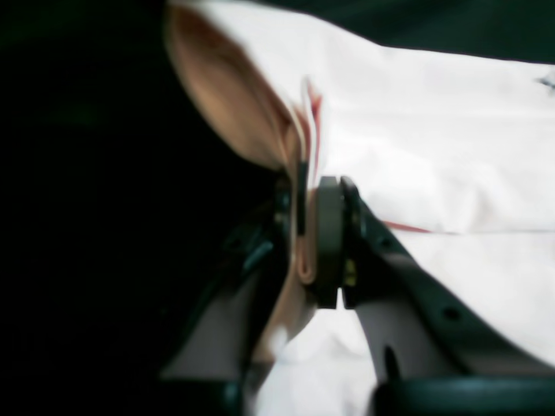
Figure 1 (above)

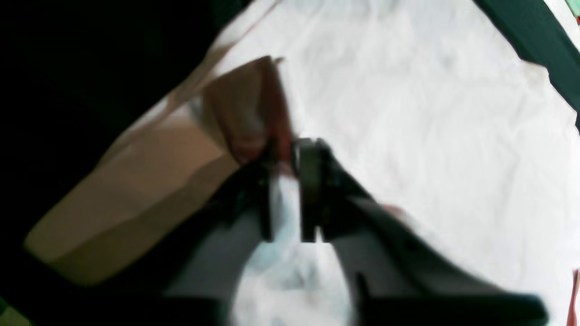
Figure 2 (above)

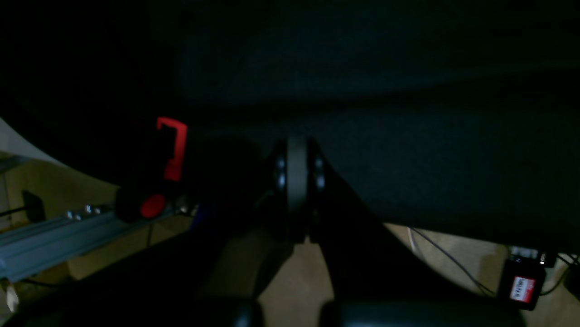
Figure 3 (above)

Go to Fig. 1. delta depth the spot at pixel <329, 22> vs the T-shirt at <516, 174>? 2.7 cm
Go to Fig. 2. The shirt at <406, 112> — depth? 19.0 cm
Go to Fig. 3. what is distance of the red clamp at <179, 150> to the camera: 22.1 cm
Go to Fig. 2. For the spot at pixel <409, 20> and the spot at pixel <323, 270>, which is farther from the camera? The spot at pixel <409, 20>
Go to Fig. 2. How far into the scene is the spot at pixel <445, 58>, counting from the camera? 23.0 cm
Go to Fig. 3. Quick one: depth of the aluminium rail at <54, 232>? 43.6 cm
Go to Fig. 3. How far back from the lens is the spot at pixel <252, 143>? 18.9 cm
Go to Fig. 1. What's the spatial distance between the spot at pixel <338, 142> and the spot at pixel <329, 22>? 8.2 cm
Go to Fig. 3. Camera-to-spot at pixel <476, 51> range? 11.6 cm
